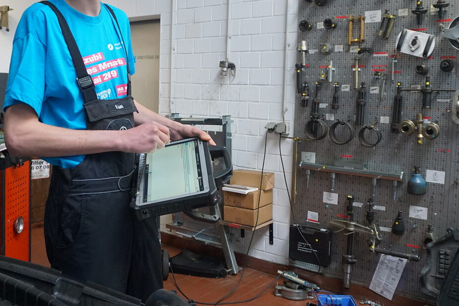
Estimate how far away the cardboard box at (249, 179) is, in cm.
345.3
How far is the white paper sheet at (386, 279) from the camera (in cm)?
298.6
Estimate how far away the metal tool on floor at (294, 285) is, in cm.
315.2
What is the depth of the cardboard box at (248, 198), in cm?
331.8
